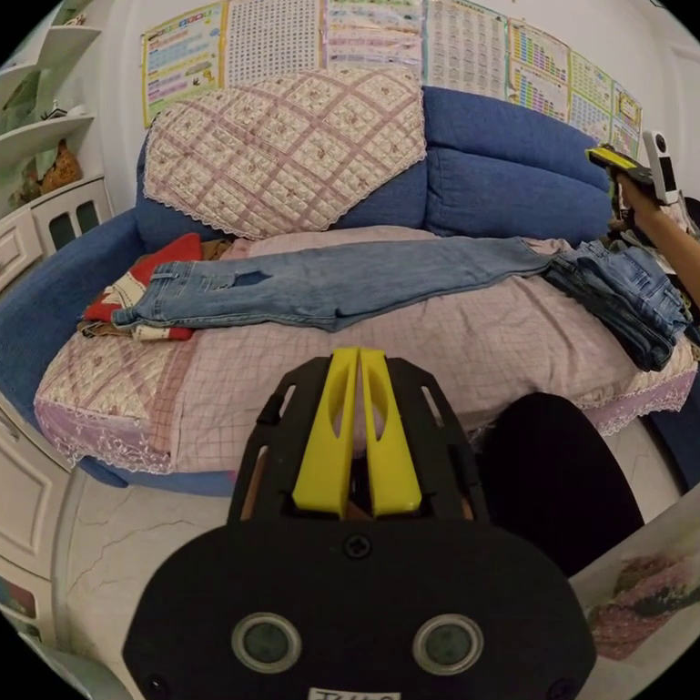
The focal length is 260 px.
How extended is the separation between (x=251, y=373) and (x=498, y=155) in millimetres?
1201

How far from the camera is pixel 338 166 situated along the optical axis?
0.74m

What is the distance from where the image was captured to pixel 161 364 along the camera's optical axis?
0.43 meters

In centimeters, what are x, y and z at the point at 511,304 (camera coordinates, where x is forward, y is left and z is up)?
(55.1, -39.6, 11.3)

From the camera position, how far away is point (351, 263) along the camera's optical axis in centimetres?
67.5

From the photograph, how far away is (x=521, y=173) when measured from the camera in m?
0.78

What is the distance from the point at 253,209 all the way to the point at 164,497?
114.4 centimetres

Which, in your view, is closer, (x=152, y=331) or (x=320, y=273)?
(x=152, y=331)

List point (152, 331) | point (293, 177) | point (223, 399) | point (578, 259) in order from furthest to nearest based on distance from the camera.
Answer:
point (293, 177) > point (578, 259) > point (152, 331) > point (223, 399)

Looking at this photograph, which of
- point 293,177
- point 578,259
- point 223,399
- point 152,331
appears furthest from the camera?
point 293,177

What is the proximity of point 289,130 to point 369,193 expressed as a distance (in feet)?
1.20

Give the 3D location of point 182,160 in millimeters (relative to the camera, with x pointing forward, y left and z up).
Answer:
(687, 638, 704)

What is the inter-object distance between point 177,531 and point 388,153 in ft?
5.14

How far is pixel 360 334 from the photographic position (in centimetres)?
47.3

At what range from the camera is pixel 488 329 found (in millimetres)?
479

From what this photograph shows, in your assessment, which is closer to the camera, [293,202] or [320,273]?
[320,273]

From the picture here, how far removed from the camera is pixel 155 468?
1.270 feet

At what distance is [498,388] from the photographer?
0.38 meters

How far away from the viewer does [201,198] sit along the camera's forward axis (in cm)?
74.5

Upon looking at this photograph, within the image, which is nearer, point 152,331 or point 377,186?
point 152,331

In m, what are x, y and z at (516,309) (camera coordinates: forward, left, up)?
(0.534, -0.399, 0.097)

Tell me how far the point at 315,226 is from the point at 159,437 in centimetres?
79.5

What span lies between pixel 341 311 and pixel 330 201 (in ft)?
1.75
